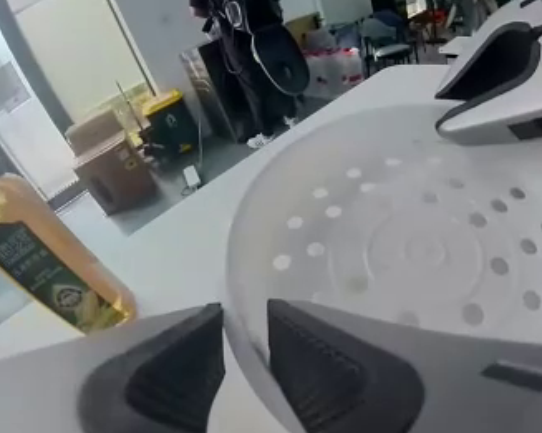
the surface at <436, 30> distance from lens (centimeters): 325
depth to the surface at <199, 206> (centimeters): 27
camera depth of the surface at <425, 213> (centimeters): 16
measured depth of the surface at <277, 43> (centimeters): 126
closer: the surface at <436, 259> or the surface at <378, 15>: surface at <436, 259>
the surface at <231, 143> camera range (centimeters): 203
